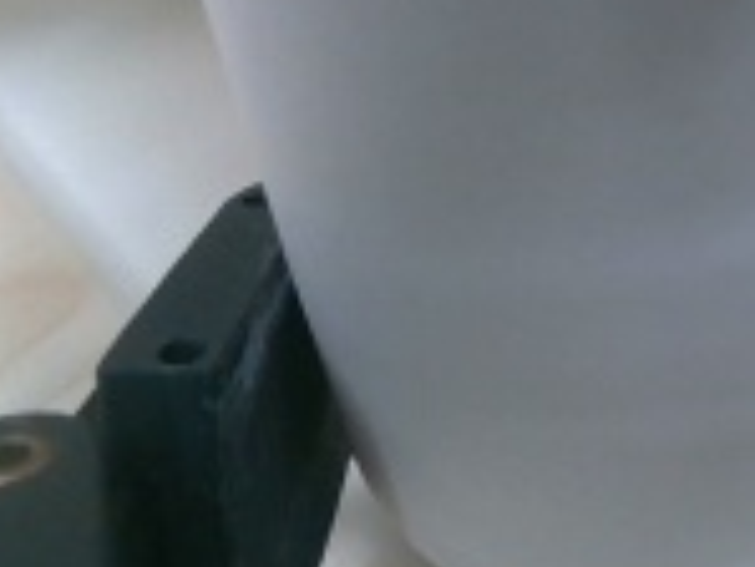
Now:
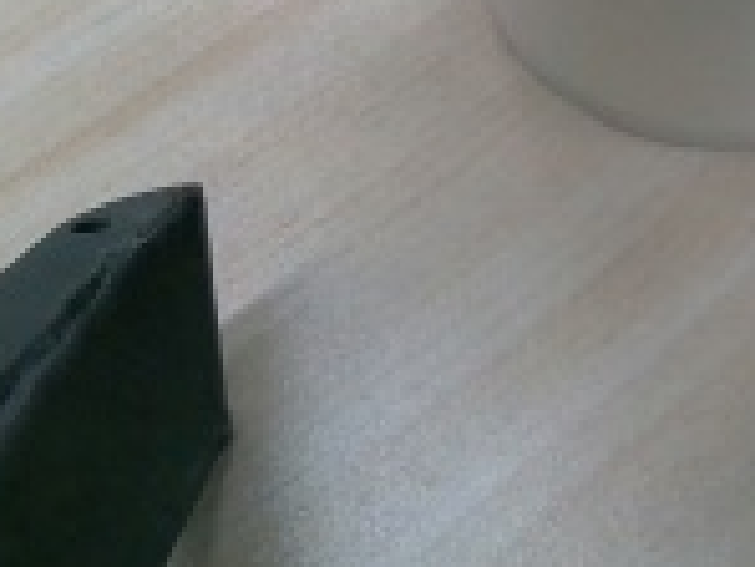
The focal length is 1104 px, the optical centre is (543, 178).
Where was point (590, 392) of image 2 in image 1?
out of view
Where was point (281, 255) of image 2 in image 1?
out of view
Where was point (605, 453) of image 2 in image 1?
out of view
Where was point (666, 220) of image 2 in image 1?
out of view
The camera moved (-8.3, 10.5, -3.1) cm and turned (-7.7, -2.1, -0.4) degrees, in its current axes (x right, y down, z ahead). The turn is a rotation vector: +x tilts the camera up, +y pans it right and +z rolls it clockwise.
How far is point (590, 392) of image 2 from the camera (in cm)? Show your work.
Match in image 1: out of view, so can't triangulate
Estimated depth ~ 10.6 cm
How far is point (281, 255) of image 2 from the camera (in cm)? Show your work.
Match in image 1: out of view, so can't triangulate
Estimated depth ~ 11.2 cm
